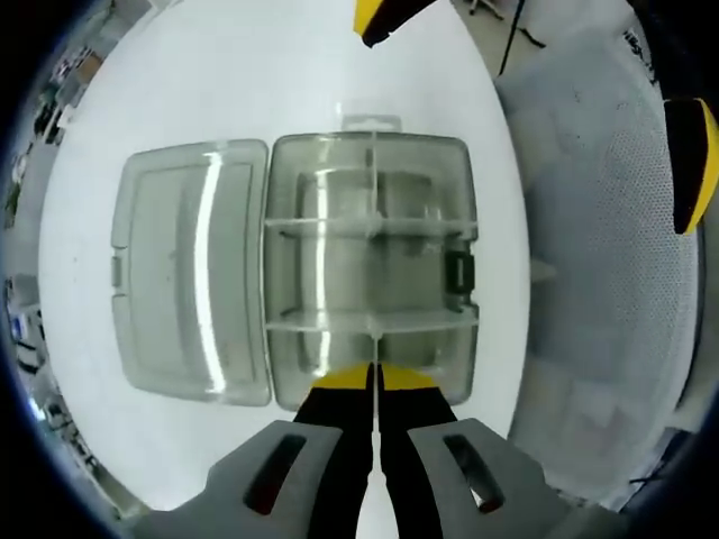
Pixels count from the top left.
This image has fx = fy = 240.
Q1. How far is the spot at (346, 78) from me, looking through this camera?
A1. Roughly 173 mm.

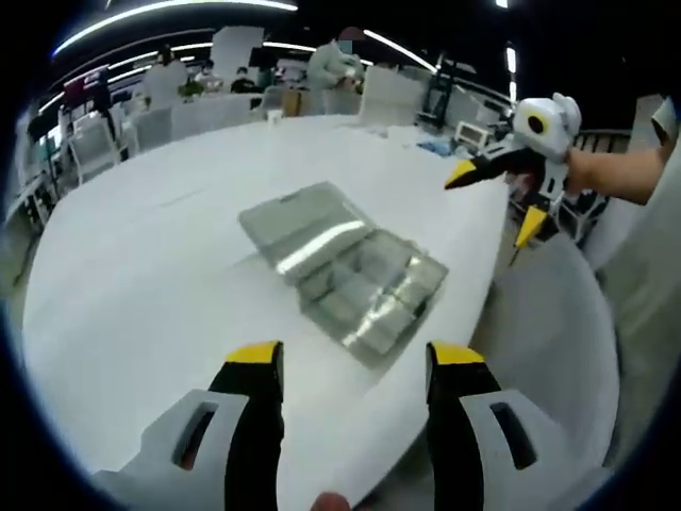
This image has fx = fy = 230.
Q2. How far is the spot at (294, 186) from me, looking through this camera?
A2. Roughly 481 mm.

